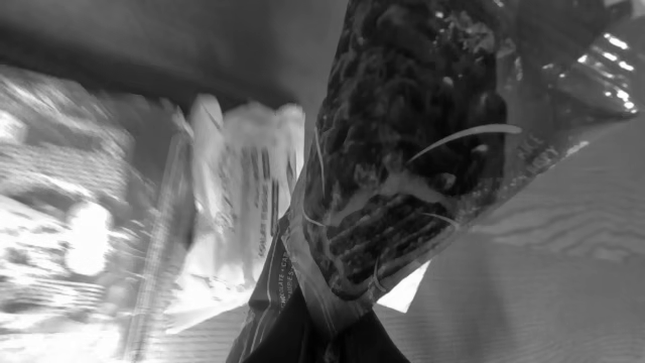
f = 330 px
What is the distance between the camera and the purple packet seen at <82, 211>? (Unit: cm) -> 12.4 cm.
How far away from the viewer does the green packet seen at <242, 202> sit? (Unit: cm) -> 17.2 cm.
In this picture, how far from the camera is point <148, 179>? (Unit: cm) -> 13.7 cm.
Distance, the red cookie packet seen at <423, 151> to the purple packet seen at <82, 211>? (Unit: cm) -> 12.9 cm.
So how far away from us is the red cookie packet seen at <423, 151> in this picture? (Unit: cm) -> 6.1 cm.
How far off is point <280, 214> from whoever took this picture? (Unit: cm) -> 18.8 cm.
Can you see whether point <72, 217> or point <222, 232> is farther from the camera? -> Point <222, 232>.
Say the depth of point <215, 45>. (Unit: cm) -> 19.2 cm.
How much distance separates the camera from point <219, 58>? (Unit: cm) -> 19.4 cm.
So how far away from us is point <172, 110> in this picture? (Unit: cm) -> 14.5 cm.
